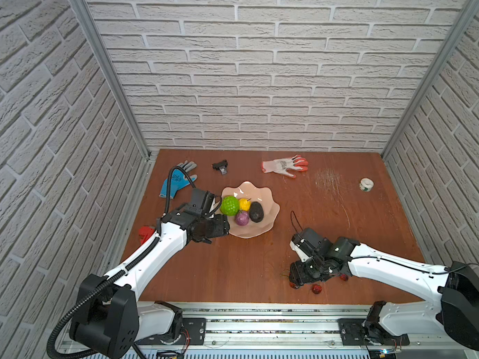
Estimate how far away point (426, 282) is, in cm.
46.1
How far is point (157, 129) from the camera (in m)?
1.169
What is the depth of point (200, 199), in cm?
66.4
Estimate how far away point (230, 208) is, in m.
0.945
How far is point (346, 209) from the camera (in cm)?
105.0
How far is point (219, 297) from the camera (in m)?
0.821
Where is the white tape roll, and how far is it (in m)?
(366, 184), 1.102 m
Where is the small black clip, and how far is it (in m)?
(222, 166), 1.165 m
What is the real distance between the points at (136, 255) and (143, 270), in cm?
3.8
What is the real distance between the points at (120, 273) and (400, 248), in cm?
93.5
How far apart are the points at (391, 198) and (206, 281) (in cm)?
84.3
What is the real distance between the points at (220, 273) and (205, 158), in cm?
57.2
